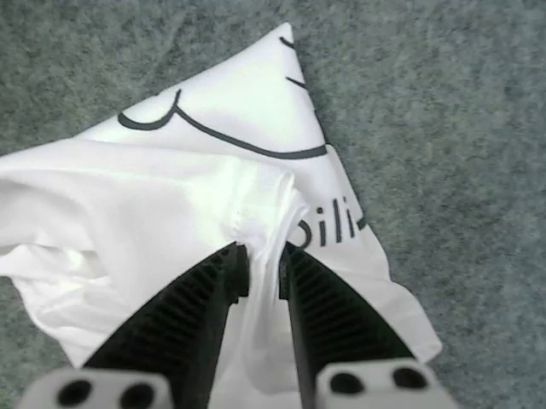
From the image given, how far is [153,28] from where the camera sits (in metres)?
0.145

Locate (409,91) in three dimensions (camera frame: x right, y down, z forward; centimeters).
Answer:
(5.9, -4.5, 16.1)

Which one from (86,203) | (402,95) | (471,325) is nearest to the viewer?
(86,203)

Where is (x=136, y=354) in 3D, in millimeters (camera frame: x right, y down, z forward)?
(-28, 33, 83)

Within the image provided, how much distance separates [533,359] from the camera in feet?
0.672

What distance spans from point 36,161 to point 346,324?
4.46 inches

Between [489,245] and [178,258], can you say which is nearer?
[178,258]

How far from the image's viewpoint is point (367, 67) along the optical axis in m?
0.157

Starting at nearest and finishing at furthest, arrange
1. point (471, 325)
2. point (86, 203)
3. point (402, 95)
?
point (86, 203) → point (402, 95) → point (471, 325)

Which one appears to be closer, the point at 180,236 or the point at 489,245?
the point at 180,236

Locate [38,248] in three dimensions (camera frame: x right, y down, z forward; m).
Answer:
(-0.083, 0.018, 0.141)

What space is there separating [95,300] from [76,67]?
87 millimetres

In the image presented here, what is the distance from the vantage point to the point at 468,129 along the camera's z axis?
16.7 cm

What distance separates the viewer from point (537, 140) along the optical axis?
6.78 inches

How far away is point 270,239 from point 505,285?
0.423 feet

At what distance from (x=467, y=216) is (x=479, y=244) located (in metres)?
0.016

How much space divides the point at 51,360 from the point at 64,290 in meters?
0.054

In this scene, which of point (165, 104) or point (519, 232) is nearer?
point (165, 104)

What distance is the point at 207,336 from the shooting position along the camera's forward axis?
9.7 centimetres

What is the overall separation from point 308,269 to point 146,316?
0.049 m

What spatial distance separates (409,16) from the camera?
15.4 cm

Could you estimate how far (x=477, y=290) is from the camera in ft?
0.621

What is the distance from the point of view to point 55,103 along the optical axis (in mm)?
147
